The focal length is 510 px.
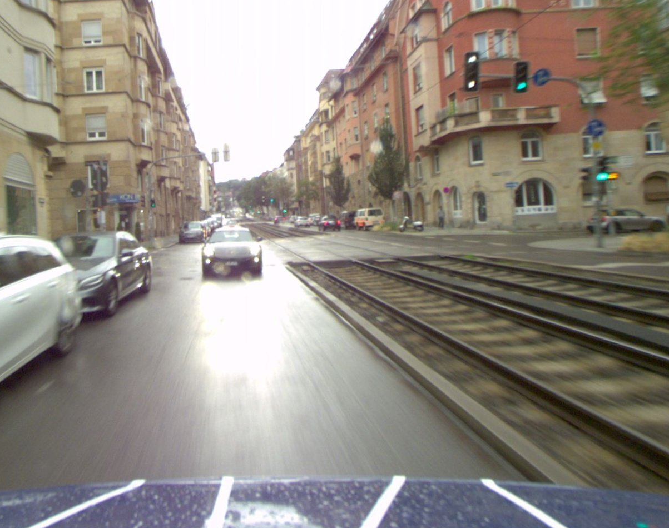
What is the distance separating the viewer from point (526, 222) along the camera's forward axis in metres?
37.5

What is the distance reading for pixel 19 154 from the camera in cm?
1398

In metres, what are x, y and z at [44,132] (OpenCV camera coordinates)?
(-9.75, -4.40, 15.24)

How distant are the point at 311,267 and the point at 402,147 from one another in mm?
36600

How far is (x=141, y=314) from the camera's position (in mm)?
8813

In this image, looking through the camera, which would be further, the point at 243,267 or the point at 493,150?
the point at 493,150

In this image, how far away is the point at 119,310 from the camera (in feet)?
30.2

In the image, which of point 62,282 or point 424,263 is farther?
point 424,263

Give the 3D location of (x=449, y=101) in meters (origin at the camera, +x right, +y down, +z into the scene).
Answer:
(8.05, -12.08, 39.11)

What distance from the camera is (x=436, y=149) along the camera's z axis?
1669 inches

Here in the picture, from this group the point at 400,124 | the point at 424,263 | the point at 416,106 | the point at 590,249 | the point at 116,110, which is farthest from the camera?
the point at 400,124

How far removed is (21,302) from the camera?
4.54m

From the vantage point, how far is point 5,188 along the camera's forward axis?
1298 centimetres

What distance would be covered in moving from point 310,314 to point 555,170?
32.8 meters

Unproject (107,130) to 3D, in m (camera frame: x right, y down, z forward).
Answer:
(-15.31, -8.98, 31.30)

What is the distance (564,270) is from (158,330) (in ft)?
34.3

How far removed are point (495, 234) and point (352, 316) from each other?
2653 cm

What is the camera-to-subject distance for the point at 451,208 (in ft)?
133

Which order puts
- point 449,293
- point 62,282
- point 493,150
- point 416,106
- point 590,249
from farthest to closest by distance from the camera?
point 416,106
point 493,150
point 590,249
point 449,293
point 62,282

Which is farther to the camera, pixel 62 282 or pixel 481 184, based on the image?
pixel 481 184

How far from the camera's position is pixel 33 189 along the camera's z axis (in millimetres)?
14686

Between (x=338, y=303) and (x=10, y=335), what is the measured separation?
6683mm

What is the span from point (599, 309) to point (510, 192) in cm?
2831
